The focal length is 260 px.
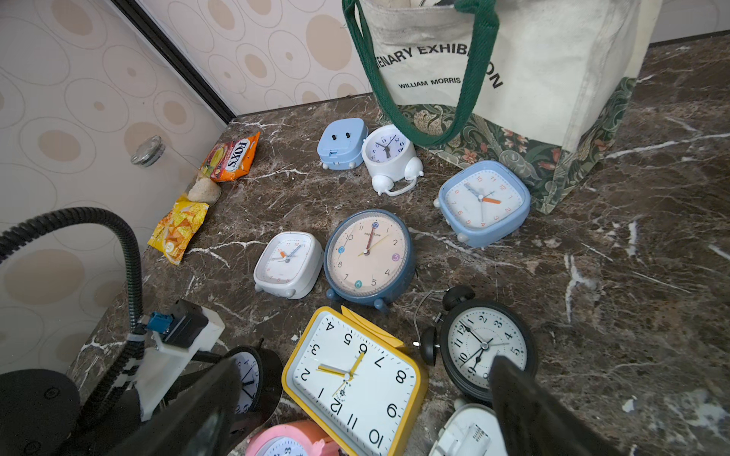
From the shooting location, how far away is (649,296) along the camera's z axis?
24.3cm

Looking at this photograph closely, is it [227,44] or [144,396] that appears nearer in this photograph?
[144,396]

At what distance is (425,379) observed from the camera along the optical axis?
0.259m

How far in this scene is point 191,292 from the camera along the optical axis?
0.480 meters

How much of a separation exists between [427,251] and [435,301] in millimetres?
65

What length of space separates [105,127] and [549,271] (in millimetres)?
884

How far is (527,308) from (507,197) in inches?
4.72

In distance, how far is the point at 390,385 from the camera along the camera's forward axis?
26.1 cm

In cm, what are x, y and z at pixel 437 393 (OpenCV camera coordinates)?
(7.7, 16.3, 26.6)

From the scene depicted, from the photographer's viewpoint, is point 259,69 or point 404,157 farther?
point 259,69

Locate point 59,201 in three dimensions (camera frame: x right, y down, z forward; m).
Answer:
(-0.624, -0.047, 0.524)

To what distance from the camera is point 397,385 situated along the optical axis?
258mm

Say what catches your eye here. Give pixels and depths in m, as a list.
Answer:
- twin-bell black clock (484, 347): 0.236 m

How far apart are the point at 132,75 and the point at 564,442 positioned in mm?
906

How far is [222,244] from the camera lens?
513 millimetres

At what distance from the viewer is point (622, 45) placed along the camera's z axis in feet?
0.632

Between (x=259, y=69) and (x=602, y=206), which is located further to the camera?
(x=259, y=69)

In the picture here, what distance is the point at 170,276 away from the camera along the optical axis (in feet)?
1.726
